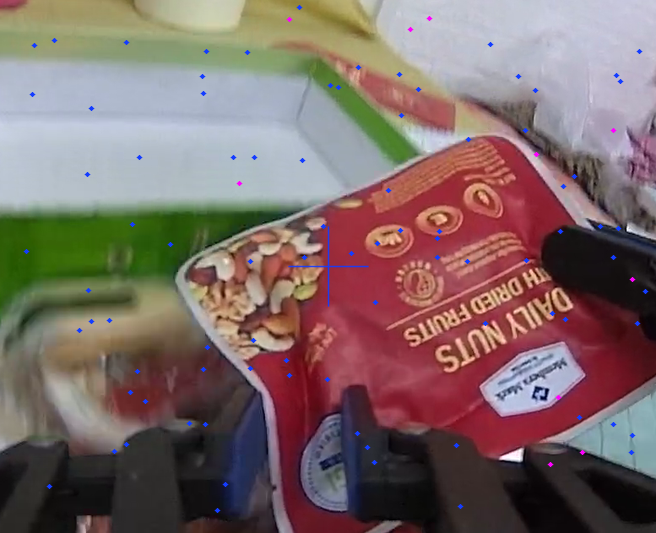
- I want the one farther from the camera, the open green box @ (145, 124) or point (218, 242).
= open green box @ (145, 124)
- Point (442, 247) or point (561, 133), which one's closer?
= point (442, 247)
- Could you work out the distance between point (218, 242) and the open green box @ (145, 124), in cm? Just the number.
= 20.5
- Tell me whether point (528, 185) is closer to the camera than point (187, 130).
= Yes
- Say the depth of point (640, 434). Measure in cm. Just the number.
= 35.9
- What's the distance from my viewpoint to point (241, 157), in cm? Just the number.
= 46.1
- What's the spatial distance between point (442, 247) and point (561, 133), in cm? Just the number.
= 88.2
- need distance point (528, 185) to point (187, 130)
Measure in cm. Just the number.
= 32.4
